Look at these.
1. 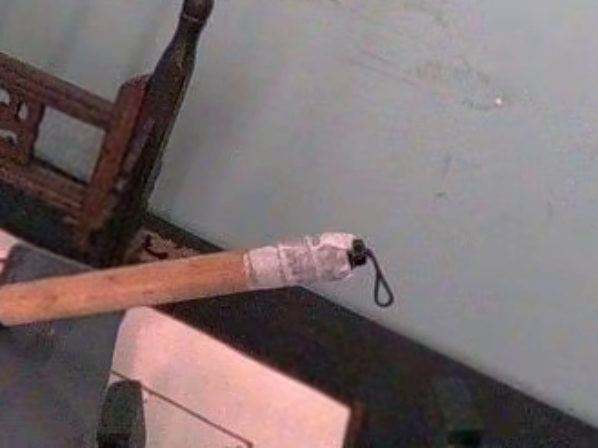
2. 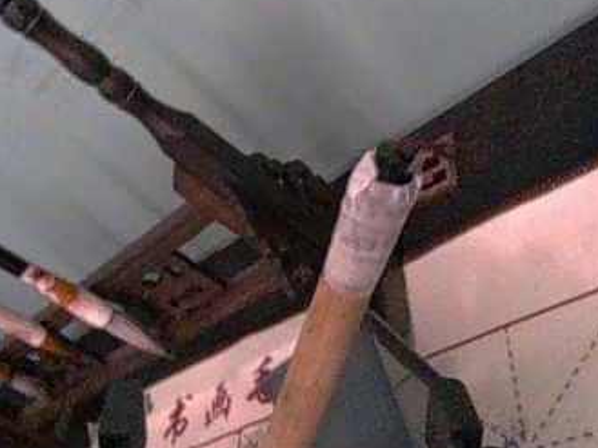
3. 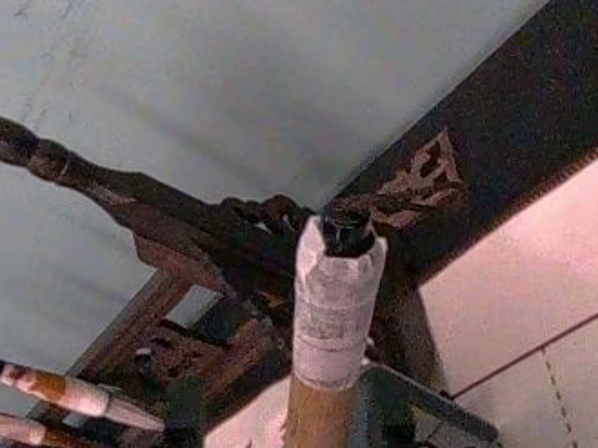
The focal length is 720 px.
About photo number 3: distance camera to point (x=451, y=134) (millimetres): 331
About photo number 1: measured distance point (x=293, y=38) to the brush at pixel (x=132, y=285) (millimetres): 224
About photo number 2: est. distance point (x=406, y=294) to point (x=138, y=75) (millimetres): 186
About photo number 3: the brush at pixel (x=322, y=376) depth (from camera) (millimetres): 150
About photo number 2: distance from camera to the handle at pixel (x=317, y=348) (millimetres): 180
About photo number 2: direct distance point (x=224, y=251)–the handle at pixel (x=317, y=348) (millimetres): 285
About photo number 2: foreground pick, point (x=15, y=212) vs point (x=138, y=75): point (x=138, y=75)
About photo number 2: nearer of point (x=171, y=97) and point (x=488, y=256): point (x=488, y=256)
